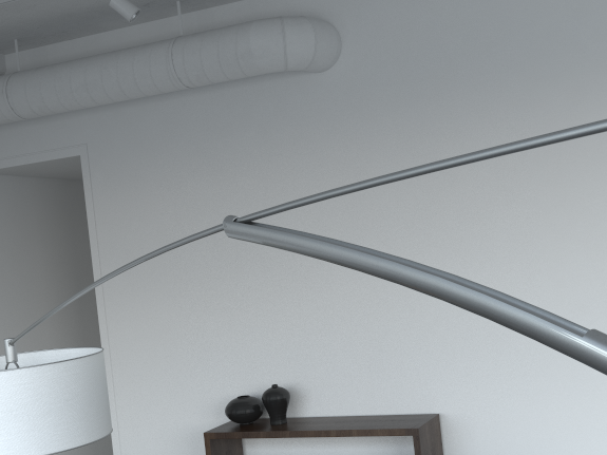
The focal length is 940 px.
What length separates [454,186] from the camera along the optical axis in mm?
5327

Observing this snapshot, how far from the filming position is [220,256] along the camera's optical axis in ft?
19.7

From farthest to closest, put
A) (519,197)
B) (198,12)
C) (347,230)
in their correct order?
(198,12) → (347,230) → (519,197)

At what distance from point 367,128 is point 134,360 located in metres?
2.25

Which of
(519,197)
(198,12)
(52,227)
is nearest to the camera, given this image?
(519,197)

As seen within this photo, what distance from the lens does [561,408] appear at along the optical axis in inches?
201

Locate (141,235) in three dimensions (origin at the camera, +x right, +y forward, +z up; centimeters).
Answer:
(-107, 626, -6)

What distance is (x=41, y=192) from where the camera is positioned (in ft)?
24.5

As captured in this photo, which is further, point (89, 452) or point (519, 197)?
point (89, 452)

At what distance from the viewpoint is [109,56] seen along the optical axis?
5.84m

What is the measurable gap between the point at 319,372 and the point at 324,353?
0.41 feet

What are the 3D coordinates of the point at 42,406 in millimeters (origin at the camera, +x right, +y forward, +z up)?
(-579, 2096, -399)

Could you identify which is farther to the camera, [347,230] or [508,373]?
[347,230]

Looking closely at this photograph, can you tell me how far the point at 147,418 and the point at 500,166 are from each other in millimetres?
2899

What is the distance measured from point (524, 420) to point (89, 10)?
3.54 m

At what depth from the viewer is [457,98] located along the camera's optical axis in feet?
17.4

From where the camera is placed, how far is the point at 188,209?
20.0 ft

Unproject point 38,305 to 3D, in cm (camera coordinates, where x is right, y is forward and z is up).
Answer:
(-204, 730, -60)

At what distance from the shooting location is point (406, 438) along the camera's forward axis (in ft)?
18.0

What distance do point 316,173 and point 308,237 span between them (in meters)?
4.60

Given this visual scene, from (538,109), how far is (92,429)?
3.60 meters

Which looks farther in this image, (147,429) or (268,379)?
(147,429)

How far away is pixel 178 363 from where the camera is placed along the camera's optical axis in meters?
6.16
